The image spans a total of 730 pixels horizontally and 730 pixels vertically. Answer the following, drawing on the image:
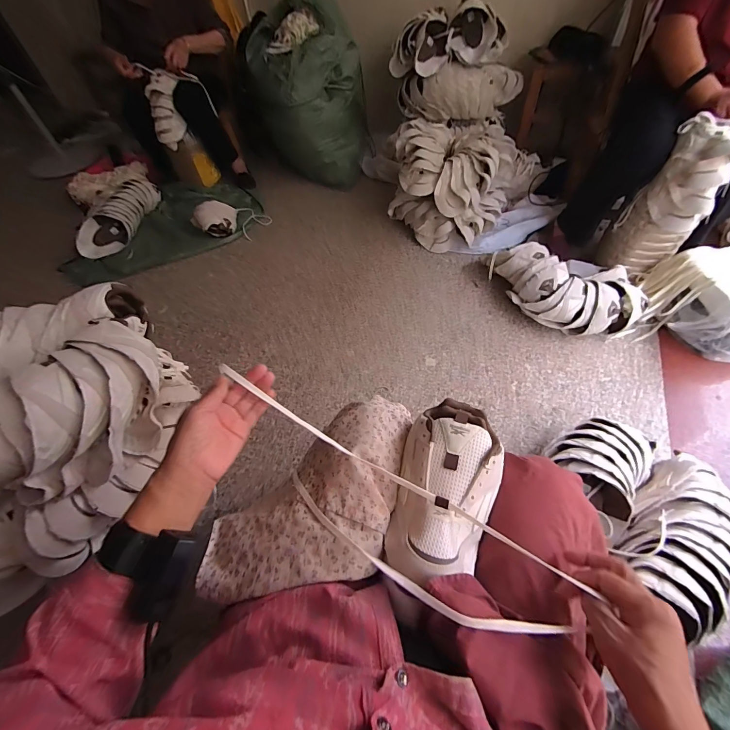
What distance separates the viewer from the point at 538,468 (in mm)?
440

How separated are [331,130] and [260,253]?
0.651 metres

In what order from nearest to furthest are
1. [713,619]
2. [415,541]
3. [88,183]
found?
[415,541] → [713,619] → [88,183]

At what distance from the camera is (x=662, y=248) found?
3.422ft

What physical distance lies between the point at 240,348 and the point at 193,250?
60.7cm

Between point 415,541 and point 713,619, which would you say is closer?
point 415,541

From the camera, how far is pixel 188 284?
1299mm

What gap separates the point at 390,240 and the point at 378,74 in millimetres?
1437

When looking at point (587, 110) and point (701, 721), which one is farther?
point (587, 110)

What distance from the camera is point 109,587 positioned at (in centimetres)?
29.4

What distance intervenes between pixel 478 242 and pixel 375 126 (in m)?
1.501

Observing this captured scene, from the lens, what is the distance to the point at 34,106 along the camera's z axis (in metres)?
1.647

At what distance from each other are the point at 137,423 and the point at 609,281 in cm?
125.5

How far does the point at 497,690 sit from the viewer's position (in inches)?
11.40

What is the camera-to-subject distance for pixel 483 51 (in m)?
1.339

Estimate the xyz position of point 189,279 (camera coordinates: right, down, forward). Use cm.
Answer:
(-66.8, -32.6, 131.9)

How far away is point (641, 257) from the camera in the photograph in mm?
1094

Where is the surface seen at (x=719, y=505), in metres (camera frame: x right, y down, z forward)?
(0.682, 0.269, 0.666)

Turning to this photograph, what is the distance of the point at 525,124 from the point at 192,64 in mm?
1413

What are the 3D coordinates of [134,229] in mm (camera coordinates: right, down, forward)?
(-961, -563, 1442)

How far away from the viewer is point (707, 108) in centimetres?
88.3

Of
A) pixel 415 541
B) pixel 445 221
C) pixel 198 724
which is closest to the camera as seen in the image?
pixel 198 724

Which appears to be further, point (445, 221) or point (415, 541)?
point (445, 221)
